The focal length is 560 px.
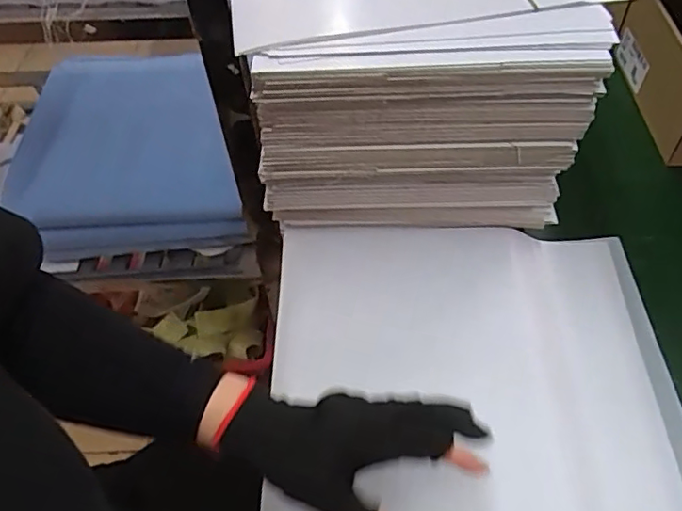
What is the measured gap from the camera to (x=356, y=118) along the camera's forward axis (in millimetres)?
495

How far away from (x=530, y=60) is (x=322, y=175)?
0.221 metres

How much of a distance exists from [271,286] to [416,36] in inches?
20.01

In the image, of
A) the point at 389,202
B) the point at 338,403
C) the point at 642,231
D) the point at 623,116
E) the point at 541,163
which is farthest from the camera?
the point at 623,116

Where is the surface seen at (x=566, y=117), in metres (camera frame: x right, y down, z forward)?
(0.202, -0.124, 0.483)

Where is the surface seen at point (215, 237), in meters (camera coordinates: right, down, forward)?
(-0.191, -0.030, 0.885)

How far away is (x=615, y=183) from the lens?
2.372ft

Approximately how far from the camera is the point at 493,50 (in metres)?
0.452

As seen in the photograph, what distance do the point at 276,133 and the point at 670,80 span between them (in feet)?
2.079

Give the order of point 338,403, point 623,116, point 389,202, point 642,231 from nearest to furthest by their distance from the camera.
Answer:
1. point 338,403
2. point 389,202
3. point 642,231
4. point 623,116

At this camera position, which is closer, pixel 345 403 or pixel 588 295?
pixel 345 403

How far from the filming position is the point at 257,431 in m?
0.408

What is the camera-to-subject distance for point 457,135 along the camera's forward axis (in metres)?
0.505

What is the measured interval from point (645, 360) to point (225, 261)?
1.994 feet

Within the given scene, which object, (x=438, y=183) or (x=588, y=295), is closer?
(x=438, y=183)

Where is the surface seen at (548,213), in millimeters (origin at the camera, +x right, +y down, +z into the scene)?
(225, -47, 593)

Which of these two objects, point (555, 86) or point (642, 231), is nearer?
point (555, 86)

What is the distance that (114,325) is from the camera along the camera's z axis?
40.4 centimetres

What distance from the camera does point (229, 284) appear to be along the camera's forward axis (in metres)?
1.195

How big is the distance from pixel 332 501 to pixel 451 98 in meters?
0.324

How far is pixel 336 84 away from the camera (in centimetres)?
46.7

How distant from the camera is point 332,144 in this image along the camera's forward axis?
0.522 m

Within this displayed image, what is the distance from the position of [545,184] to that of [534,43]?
6.08 inches
